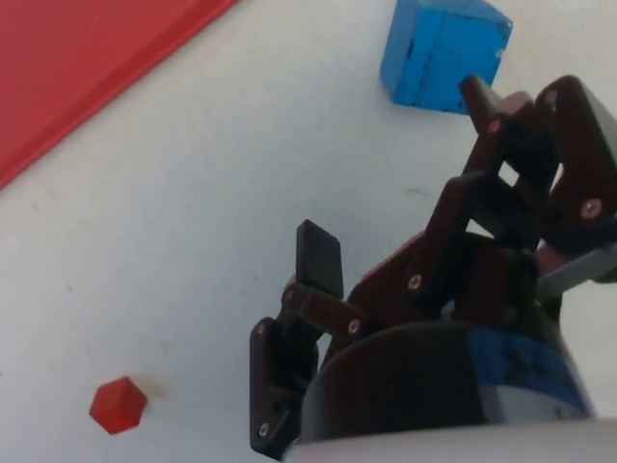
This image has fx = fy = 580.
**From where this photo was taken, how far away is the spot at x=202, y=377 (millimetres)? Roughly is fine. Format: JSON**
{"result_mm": 484}

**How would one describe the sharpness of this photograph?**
The photograph is somewhat soft overall, and the part of the device nearest the camera at the bottom is noticeably blurred.

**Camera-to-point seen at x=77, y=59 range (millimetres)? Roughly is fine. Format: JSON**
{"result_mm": 337}

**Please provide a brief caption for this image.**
Robotic gripper above a pale surface with coloured cubes

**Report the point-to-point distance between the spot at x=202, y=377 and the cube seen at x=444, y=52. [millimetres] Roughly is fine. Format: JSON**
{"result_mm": 322}

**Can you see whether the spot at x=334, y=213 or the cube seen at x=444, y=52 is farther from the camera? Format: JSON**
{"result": "spot at x=334, y=213"}

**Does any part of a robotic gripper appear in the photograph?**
Yes, it does.

